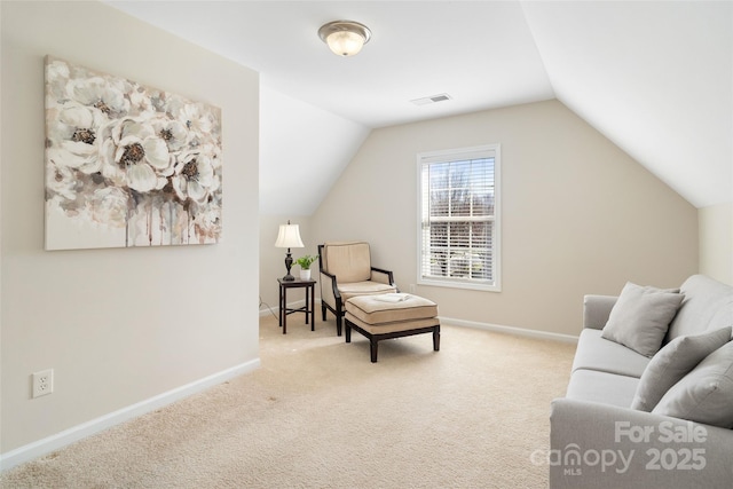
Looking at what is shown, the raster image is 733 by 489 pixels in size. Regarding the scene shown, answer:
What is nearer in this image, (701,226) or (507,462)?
(507,462)

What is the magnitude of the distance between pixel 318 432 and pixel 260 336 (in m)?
2.00

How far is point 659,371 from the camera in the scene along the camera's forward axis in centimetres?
134

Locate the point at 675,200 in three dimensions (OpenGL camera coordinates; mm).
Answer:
(2679, 378, -3338)

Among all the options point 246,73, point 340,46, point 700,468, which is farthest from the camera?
point 246,73

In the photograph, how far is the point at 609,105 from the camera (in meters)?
2.75

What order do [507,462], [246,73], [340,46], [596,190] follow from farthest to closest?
[596,190] > [246,73] > [340,46] > [507,462]

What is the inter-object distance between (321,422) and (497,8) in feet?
8.59

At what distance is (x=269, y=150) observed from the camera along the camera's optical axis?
13.6 feet

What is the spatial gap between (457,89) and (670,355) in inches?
113

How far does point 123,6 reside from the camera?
7.09ft

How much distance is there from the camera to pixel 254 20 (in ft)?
7.73

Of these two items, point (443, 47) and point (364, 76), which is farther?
point (364, 76)

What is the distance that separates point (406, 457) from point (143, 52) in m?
2.73

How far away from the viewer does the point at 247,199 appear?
2994mm

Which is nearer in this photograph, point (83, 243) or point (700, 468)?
point (700, 468)

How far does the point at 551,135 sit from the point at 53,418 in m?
4.41

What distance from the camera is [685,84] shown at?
69.4 inches

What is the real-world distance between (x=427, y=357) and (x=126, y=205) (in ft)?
8.34

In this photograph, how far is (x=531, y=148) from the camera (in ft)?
13.0

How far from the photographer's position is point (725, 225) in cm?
262

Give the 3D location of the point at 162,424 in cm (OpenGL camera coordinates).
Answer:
(-119, -104, -223)

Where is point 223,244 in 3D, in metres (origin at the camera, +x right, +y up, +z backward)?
(-1.05, 0.00, -2.83)
